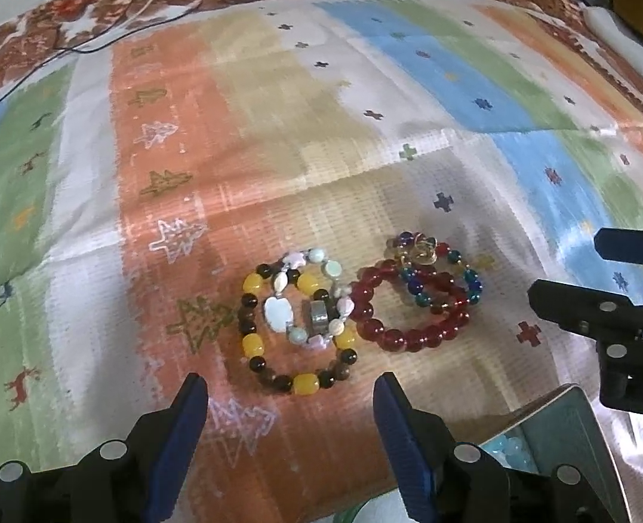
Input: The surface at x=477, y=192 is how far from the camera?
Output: 273 mm
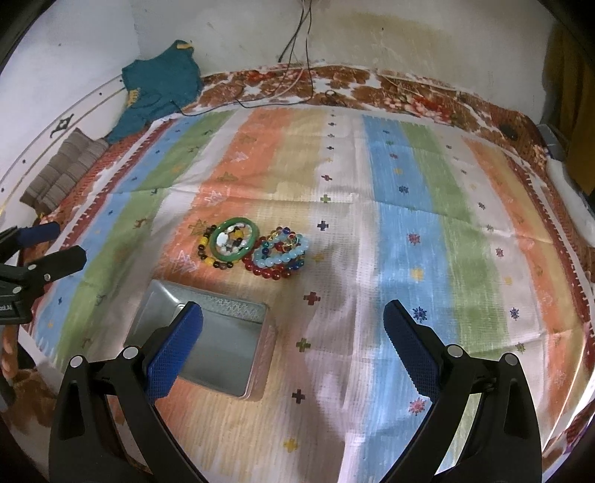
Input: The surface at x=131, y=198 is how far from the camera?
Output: 401 mm
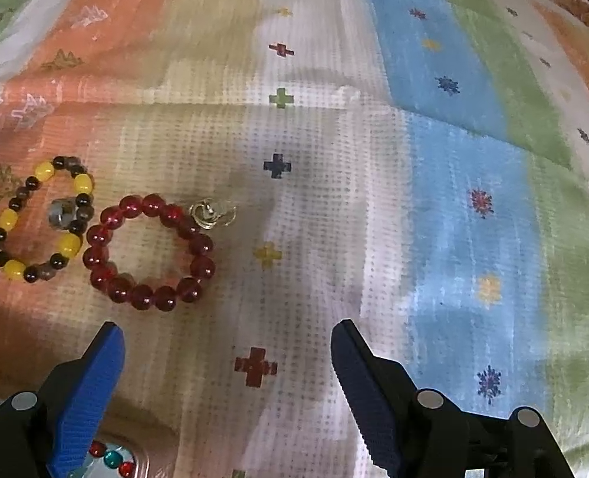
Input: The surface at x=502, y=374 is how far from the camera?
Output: 185 mm
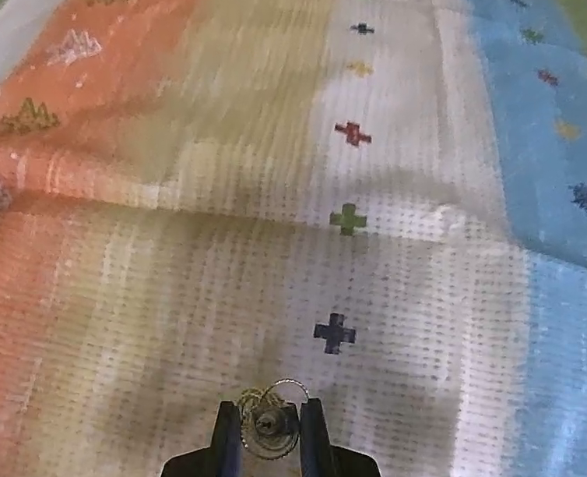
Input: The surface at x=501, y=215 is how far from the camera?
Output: 228 mm
